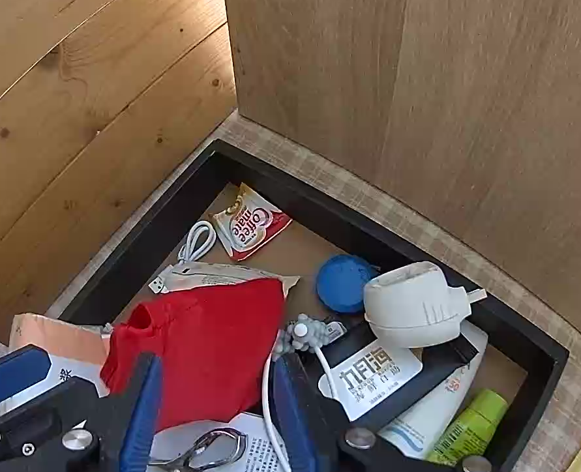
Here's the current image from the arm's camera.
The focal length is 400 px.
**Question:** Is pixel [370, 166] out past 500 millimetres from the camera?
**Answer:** No.

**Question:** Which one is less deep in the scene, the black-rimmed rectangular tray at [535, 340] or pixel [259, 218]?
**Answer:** The black-rimmed rectangular tray at [535, 340].

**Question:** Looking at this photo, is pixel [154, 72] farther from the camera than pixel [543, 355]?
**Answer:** Yes.

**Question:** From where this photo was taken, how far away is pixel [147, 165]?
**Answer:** 379 millimetres.

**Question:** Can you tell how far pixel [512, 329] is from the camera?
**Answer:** 255 millimetres.

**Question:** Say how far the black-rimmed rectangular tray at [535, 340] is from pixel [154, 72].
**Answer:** 393 millimetres.

